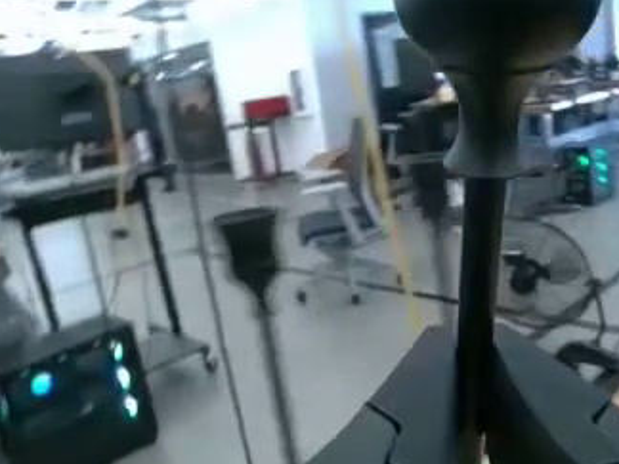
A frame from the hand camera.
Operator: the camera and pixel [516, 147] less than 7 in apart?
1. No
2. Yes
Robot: 2.
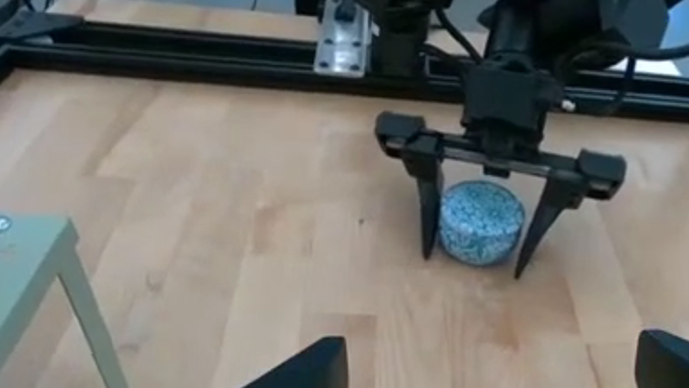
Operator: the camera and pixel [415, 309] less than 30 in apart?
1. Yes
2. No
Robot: 1.
